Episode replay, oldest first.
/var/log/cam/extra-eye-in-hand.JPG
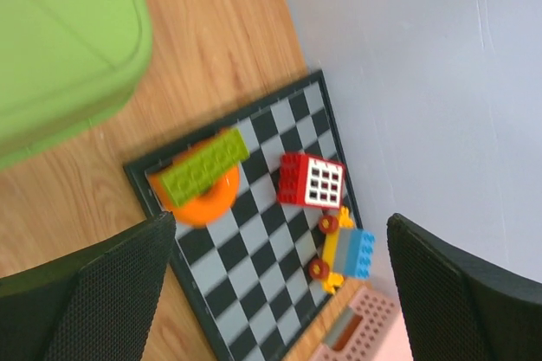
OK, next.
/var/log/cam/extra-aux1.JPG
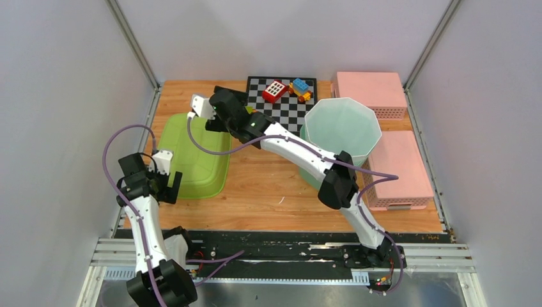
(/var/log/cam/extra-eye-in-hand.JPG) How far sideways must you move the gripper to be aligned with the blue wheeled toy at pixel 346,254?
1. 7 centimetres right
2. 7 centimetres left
1

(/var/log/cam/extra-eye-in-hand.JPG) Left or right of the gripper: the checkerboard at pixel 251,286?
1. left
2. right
1

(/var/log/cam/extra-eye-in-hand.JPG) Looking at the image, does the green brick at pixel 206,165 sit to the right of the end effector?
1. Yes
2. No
2

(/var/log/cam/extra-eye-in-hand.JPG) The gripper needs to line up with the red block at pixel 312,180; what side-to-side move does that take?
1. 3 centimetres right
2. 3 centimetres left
1

